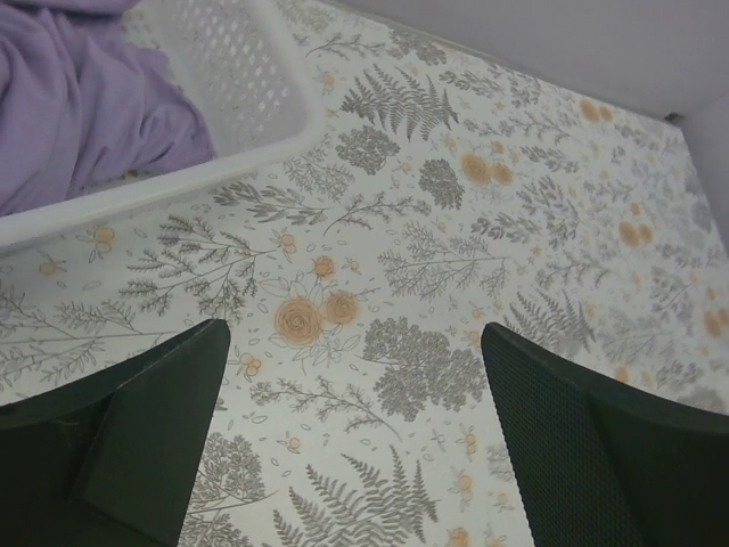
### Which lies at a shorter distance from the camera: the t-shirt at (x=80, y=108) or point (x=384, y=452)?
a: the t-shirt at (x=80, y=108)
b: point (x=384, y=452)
a

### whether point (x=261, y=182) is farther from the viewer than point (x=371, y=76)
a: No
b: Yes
a

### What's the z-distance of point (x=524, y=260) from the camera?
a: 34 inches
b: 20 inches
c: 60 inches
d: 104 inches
b

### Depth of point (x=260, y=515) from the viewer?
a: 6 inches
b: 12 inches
b

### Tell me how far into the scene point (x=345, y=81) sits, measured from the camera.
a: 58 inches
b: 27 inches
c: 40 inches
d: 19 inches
d

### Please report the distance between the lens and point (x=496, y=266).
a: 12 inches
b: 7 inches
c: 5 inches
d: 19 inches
d

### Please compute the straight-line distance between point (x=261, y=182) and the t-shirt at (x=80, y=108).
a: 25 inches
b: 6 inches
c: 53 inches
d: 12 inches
b

